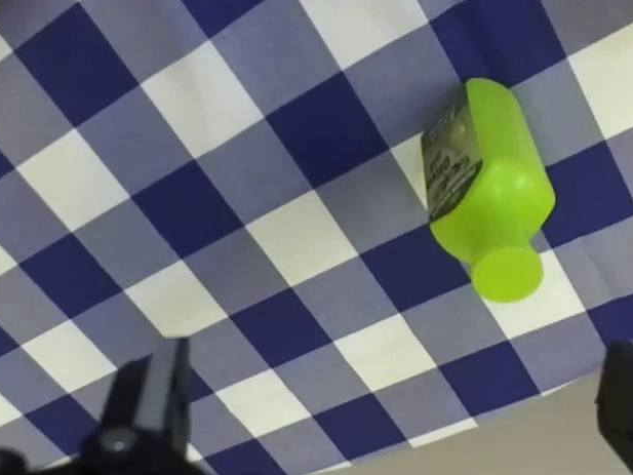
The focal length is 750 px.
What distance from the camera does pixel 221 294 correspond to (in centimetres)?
40.9

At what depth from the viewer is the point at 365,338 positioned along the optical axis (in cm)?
42.0

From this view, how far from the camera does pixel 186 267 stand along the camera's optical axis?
40.0cm

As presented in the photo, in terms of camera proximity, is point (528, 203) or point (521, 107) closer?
point (528, 203)

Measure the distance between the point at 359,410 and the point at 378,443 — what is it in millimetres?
30

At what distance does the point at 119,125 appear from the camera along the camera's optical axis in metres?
0.36

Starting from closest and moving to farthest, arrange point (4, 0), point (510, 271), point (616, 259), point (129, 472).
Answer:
point (129, 472) → point (510, 271) → point (4, 0) → point (616, 259)

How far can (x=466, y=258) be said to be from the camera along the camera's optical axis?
27.7 cm

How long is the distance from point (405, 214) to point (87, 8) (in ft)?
0.58

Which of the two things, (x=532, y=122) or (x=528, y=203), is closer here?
(x=528, y=203)

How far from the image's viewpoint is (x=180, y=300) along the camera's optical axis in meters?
0.41

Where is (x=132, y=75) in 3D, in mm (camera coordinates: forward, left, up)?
(343, 84, 74)

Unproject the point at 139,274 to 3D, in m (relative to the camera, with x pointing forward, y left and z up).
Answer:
(0.404, 0.097, -0.020)

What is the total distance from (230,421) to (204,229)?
0.468 ft

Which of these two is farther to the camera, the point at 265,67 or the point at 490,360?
the point at 490,360

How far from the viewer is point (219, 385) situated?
447 millimetres

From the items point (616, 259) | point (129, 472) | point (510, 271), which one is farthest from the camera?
point (616, 259)

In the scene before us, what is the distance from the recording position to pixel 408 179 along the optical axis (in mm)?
366

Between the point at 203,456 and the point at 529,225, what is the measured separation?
299 mm

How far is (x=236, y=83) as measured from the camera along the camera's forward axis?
0.34m

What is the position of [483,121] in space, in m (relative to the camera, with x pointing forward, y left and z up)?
(0.301, -0.064, 0.044)

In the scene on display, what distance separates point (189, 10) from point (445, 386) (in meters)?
0.25

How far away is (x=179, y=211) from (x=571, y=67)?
193 millimetres
